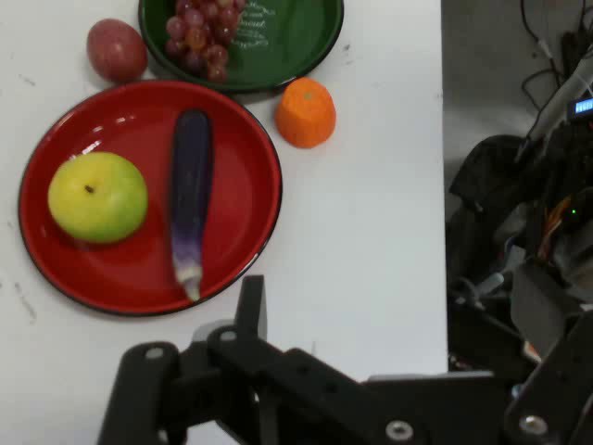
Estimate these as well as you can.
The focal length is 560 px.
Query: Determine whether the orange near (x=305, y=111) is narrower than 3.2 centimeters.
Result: no
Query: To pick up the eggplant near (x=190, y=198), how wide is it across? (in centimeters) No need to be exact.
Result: Something like 3 centimeters.
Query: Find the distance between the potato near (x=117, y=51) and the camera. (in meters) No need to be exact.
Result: The camera is 0.56 meters from the potato near (x=117, y=51).
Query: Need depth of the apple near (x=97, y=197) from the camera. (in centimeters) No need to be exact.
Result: Roughly 49 centimeters from the viewpoint.
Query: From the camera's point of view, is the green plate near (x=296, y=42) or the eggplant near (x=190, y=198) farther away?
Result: That's the green plate.
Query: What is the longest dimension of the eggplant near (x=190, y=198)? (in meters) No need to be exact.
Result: Somewhere around 0.18 meters.
